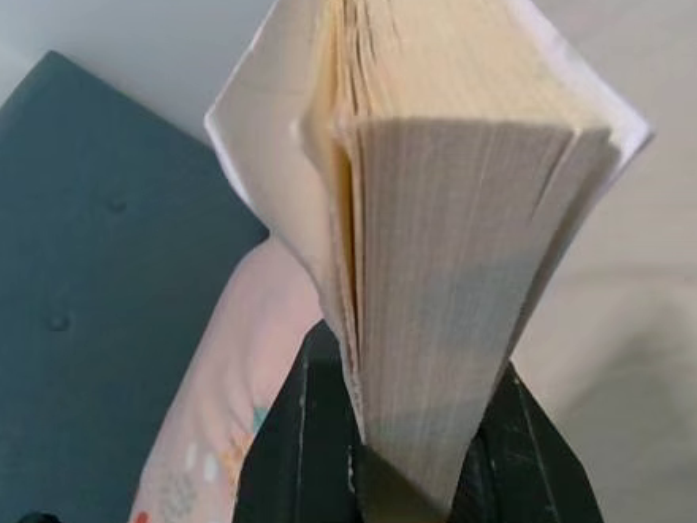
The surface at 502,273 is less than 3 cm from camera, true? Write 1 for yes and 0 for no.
0
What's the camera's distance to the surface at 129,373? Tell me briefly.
I'd estimate 85.9 cm.
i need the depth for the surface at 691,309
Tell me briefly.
Approximately 39.5 cm.
